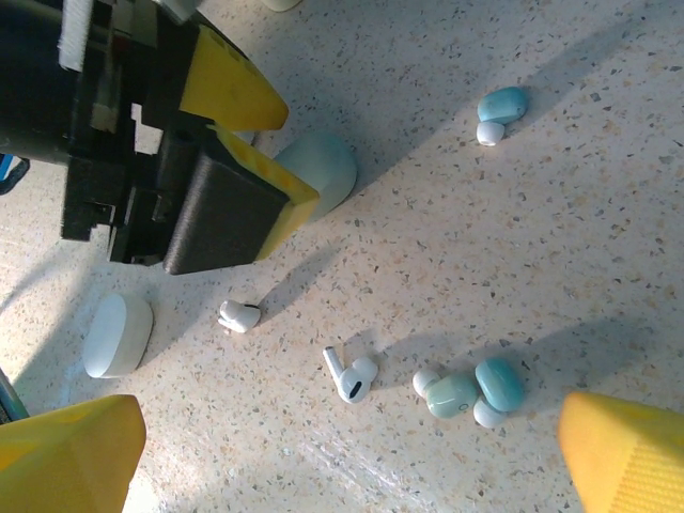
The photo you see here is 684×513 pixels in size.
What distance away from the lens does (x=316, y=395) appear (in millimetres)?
217

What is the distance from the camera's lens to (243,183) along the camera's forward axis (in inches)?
5.73

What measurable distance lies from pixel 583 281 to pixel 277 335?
15.7 cm

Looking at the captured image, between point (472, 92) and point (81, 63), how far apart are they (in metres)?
0.170

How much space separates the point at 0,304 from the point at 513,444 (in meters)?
0.517

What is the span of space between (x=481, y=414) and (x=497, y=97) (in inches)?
5.43

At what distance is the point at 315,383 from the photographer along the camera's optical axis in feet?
0.721

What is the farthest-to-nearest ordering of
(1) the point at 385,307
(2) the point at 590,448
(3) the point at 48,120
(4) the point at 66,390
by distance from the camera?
1. (4) the point at 66,390
2. (1) the point at 385,307
3. (3) the point at 48,120
4. (2) the point at 590,448

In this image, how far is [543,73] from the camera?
0.638 feet

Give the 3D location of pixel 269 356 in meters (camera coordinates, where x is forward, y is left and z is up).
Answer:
(0.239, 0.042, -0.055)

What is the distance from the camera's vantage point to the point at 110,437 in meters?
0.082

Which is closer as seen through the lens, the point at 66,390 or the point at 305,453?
the point at 305,453

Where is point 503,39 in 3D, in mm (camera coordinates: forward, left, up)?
(209, -81, 112)

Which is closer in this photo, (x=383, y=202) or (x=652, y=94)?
(x=652, y=94)

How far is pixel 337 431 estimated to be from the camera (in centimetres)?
20.7

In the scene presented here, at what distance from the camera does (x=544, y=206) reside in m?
0.180

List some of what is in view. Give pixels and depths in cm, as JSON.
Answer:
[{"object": "white oval case", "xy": [115, 333], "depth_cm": 28.1}]

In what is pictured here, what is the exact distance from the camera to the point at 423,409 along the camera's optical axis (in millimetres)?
188
